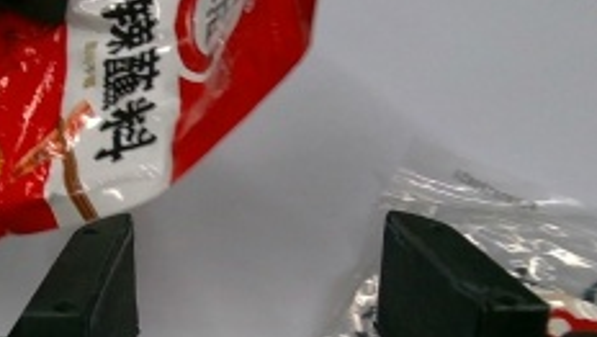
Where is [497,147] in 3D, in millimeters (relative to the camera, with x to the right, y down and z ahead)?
(113, -11, 344)

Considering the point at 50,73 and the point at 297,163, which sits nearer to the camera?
the point at 50,73

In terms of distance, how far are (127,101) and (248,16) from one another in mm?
56

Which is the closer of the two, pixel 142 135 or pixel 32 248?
pixel 142 135

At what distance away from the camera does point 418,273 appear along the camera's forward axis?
0.294 feet

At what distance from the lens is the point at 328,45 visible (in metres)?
0.45

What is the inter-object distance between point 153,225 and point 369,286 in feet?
0.42

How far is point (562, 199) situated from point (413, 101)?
0.375 ft

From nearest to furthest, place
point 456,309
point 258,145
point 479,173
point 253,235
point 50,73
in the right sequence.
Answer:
point 456,309, point 50,73, point 253,235, point 479,173, point 258,145

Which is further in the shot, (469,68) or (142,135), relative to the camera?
(469,68)

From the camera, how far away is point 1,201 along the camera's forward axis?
0.21m

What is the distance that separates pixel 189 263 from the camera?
0.29 metres

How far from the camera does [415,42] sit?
1.449 ft

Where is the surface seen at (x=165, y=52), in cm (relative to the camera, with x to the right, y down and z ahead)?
(-5.2, -4.5, 21.9)

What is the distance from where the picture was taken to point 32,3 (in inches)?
9.32

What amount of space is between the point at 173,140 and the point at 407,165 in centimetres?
17.3

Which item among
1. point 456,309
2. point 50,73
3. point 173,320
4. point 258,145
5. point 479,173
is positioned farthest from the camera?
point 258,145

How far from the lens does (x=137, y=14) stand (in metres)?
0.23

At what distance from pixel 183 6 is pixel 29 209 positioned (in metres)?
0.10

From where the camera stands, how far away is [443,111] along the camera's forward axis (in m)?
0.38

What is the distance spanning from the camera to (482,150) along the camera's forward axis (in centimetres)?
34.4

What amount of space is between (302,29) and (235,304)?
0.14 meters

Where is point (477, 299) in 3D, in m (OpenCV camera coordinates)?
(0.023, 0.017, 0.075)
